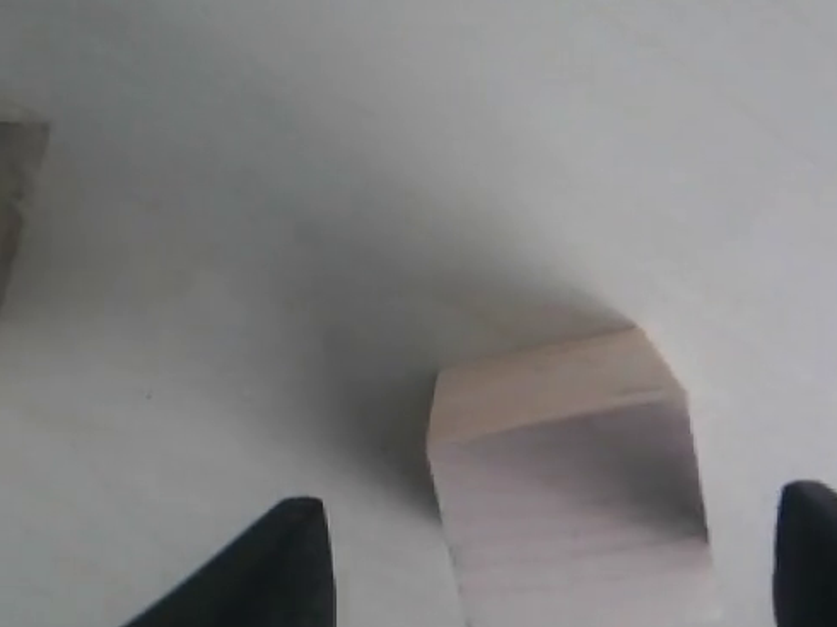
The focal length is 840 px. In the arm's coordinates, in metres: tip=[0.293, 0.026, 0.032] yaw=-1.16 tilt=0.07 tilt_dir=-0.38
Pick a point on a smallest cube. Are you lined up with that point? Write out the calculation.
Smallest cube: at (567, 496)
Spot straight below the gripper: (546, 527)
Offset right in the picture ≈ 0.003 m
Offset up in the picture ≈ 0.005 m
Picture right, in the arm's axes = (cos(yaw), sin(yaw)) = (cos(-1.16), sin(-1.16)) = (0.399, -0.917)
Picture up, in the arm's axes = (-sin(yaw), cos(yaw)) = (0.917, 0.399)
Move = offset right * picture right + offset up * picture up = 0.003 * (0.399, -0.917) + 0.005 * (0.917, 0.399) = (0.006, -0.001) m
Target = tip + move = (0.293, 0.026) + (0.006, -0.001) = (0.299, 0.025) m
Length of the move = sqrt(0.006^2 + (-0.001)^2) = 0.006 m
Lined up (within 0.02 m)? 0.006 < 0.02, so yes
